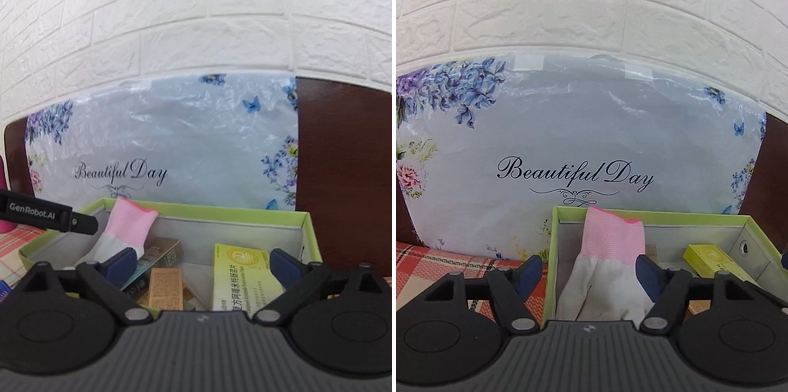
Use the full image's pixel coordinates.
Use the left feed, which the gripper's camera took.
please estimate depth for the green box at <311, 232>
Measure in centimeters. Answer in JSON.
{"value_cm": 19.2}

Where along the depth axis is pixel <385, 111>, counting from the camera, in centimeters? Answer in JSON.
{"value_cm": 17.1}

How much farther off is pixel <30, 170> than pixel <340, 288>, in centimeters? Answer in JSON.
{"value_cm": 29.7}

